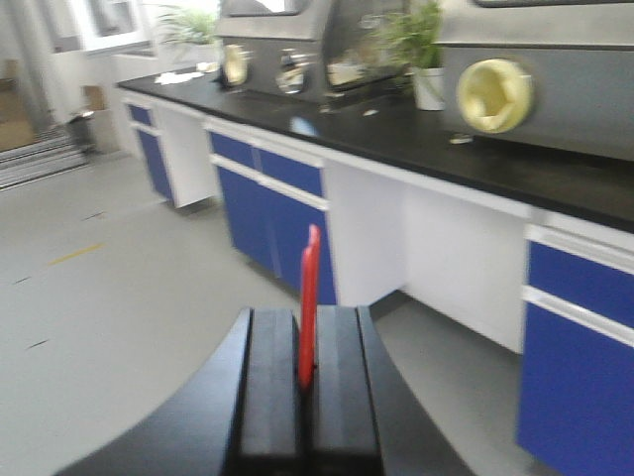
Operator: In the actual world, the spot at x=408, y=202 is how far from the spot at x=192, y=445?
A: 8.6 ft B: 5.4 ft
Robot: B
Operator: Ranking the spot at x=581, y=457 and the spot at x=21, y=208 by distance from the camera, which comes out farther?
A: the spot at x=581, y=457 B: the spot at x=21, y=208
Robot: B
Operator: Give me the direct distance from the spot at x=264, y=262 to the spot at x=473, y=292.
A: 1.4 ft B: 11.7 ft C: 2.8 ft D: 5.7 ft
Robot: C
